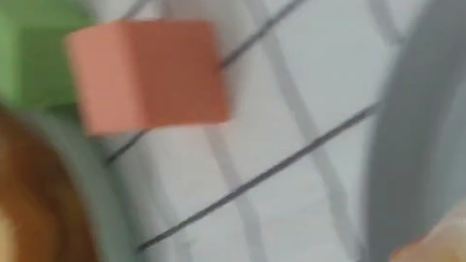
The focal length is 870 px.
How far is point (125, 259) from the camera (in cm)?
34.9
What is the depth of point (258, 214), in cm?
29.4
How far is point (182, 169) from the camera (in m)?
0.32
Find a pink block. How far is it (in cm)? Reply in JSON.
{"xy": [145, 62], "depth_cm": 27.1}
